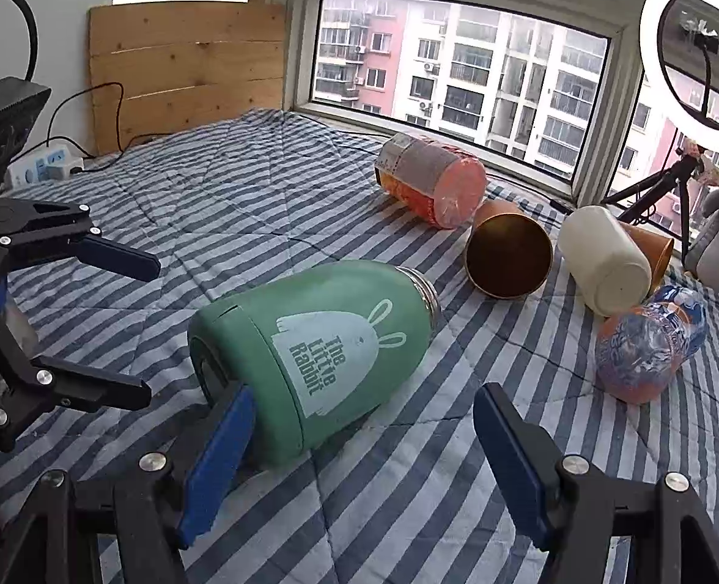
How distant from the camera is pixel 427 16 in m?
0.596

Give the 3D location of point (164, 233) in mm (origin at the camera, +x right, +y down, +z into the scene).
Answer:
(-179, -53, 312)

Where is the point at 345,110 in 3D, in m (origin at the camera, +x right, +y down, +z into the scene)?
(-0.033, -0.424, 0.812)

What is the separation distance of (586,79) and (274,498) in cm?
71.6

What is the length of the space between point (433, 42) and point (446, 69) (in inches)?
2.53

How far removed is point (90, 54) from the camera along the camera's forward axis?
40.6 centimetres

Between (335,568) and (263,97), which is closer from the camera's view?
(335,568)

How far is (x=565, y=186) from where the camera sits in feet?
1.952

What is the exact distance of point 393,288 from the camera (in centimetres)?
17.6

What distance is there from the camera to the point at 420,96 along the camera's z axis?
0.701 metres

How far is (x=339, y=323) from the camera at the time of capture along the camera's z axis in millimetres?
152

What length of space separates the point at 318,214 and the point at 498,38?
0.514 metres

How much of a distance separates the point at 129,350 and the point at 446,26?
2.429 ft

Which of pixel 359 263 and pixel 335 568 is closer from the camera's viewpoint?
pixel 335 568

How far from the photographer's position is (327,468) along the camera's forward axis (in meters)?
0.164

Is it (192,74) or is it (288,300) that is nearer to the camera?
(288,300)

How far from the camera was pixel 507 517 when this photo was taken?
0.148 m

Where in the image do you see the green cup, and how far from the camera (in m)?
[325,353], 0.143 m
